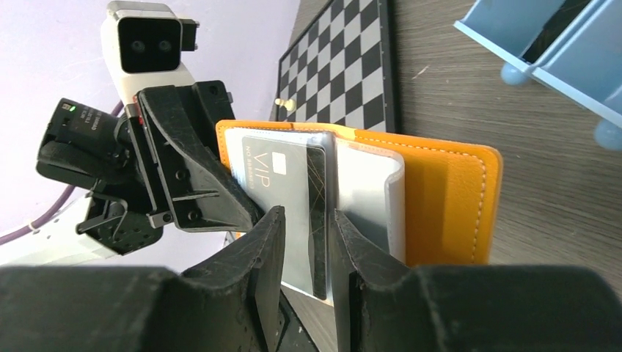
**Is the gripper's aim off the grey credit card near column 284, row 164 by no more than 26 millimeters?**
Yes.

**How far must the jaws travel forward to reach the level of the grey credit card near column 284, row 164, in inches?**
Close to 0.9 inches.

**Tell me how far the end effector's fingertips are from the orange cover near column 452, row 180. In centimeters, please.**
About 6.6 centimeters straight-line.

